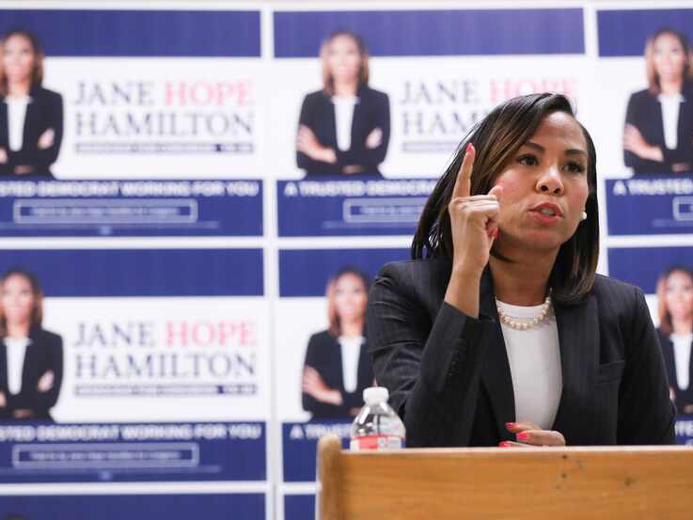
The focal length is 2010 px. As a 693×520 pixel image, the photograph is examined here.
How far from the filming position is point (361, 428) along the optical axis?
10.2ft

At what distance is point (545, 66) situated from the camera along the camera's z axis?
8044 millimetres

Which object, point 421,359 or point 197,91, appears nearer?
point 421,359

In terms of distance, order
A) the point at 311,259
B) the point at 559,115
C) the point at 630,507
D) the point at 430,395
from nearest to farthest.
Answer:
the point at 630,507 → the point at 430,395 → the point at 559,115 → the point at 311,259

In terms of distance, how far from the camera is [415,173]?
310 inches

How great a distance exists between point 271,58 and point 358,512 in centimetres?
581

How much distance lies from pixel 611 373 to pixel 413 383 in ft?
1.58

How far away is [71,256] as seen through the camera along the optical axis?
25.3 ft

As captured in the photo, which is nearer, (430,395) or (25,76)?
(430,395)

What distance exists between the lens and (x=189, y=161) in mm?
7834

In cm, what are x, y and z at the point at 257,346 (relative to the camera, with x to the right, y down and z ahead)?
(-34, 33, 764)

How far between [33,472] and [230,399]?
2.58 feet

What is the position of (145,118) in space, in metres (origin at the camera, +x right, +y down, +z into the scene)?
(-0.79, -0.56, 7.89)

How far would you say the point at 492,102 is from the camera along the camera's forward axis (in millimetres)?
7983

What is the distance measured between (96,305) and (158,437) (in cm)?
57

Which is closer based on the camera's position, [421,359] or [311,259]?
[421,359]

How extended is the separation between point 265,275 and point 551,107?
12.3 feet

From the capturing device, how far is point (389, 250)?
25.6 ft

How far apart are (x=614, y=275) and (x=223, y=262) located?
152 centimetres

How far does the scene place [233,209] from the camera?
7.77 meters

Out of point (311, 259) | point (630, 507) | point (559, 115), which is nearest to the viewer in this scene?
point (630, 507)

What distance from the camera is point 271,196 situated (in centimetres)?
780

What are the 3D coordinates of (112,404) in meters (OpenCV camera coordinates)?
(-0.88, 0.55, 7.58)
